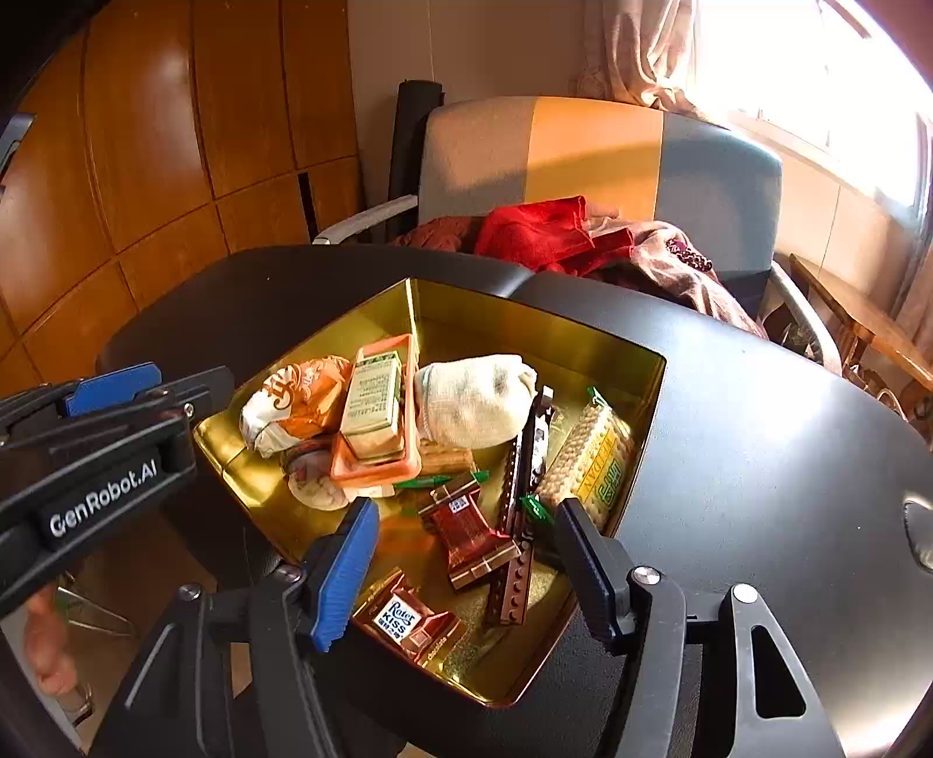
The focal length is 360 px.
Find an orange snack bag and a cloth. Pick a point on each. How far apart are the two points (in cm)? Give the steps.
Orange snack bag: at (299, 403), depth ≈ 21.0 cm
Cloth: at (471, 403), depth ≈ 19.9 cm
Difference across the image ≈ 10.8 cm
Depth difference = 21.0 - 19.9 = 1.1 cm
Distance = sqrt(difference across the image^2 + depth difference^2) = sqrt(10.8^2 + 1.1^2) = 10.9 cm
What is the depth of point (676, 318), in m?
0.410
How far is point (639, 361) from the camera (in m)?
0.271
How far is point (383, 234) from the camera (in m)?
1.275
